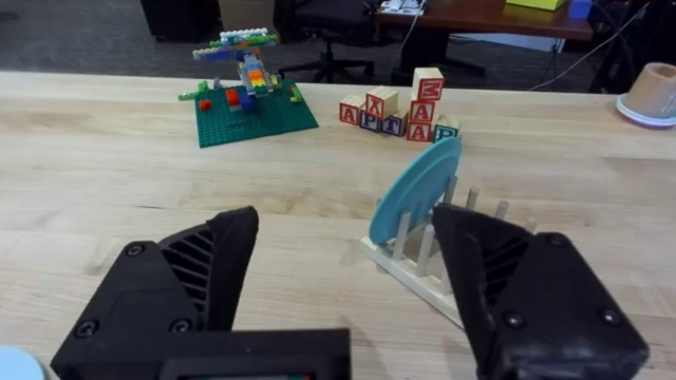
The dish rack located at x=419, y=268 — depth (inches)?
12.7 inches
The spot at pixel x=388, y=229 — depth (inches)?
12.3 inches
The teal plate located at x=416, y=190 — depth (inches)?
11.9 inches
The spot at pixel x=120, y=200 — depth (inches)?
16.7 inches
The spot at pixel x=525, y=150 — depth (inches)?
19.6 inches
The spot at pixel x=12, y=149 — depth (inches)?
19.6 inches
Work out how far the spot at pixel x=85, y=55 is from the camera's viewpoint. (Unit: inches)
116.1 inches
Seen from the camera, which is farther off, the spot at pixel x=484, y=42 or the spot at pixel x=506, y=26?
The spot at pixel x=484, y=42
